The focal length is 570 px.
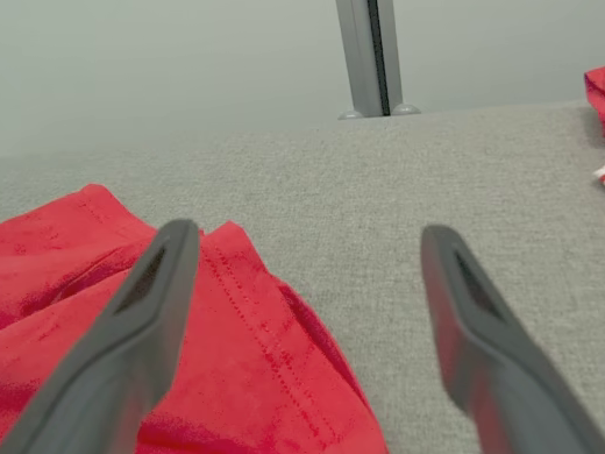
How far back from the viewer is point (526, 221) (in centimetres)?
27.2

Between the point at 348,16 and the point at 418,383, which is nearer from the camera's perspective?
the point at 418,383

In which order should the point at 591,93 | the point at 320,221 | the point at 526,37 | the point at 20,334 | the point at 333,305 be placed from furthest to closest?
the point at 526,37 > the point at 591,93 > the point at 320,221 > the point at 333,305 > the point at 20,334

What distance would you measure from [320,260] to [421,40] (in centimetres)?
46.3

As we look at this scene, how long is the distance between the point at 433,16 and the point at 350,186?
15.43 inches

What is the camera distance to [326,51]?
2.236ft

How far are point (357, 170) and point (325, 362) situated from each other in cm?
17.1

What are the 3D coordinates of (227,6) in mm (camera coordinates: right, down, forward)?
(-90, -265, 675)

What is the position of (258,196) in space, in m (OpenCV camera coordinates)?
(-0.026, -0.019, 0.343)

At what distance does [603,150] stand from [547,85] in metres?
0.373

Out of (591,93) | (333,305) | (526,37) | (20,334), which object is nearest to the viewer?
(20,334)

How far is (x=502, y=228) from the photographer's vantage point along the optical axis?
271 mm

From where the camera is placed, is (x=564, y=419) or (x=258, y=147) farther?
(x=258, y=147)

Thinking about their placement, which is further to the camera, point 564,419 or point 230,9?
point 230,9

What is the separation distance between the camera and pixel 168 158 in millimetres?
423

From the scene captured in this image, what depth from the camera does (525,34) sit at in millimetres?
625

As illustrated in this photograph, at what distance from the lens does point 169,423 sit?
0.182 m

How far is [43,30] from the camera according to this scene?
747 millimetres

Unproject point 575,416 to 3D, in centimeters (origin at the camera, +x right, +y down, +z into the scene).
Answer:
(3.4, 2.3, 7.0)

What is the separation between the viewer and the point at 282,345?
7.96 inches

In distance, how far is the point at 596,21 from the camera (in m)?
0.601

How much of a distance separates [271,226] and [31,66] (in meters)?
0.632

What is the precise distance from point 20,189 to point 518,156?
0.357 meters
